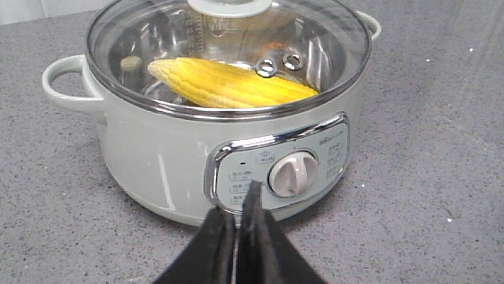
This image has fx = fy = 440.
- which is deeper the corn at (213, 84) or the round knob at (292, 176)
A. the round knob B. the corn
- B.
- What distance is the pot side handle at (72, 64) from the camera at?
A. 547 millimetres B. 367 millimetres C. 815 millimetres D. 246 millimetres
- B.
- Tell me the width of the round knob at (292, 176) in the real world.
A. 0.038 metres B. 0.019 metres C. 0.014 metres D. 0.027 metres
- A.
